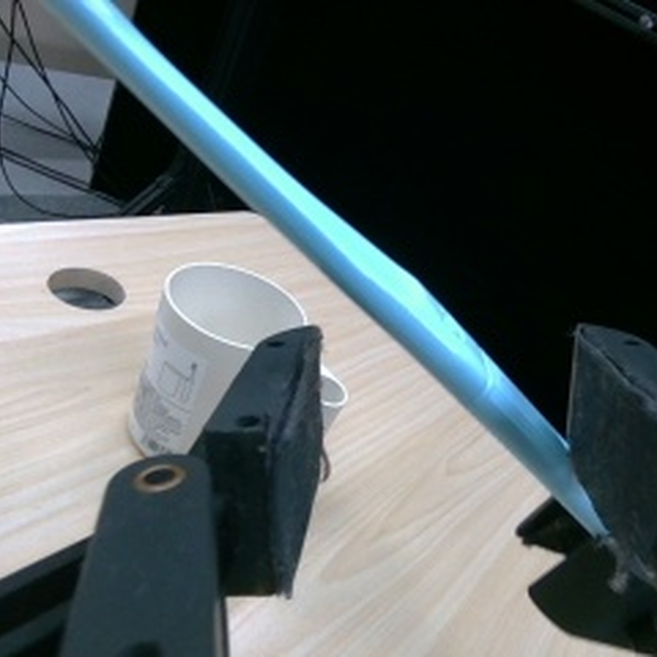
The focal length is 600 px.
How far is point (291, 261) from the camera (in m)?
0.584
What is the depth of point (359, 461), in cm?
39.9
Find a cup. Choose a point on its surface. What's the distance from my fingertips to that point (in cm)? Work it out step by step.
Where the fingertips would meet: pixel (456, 362), depth ≈ 11.2 cm
Cup: pixel (223, 307), depth ≈ 33.1 cm
Ahead = object depth − fingertip depth = 33.1 − 11.2 = 21.9 cm
Right of the fingertips ≈ -10.9 cm
Down from the fingertips ≈ -1.7 cm
Total distance = √(ahead² + right² + down²) = √(21.9² + (-10.9)² + (-1.7)²) = 24.5 cm
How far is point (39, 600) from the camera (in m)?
0.062
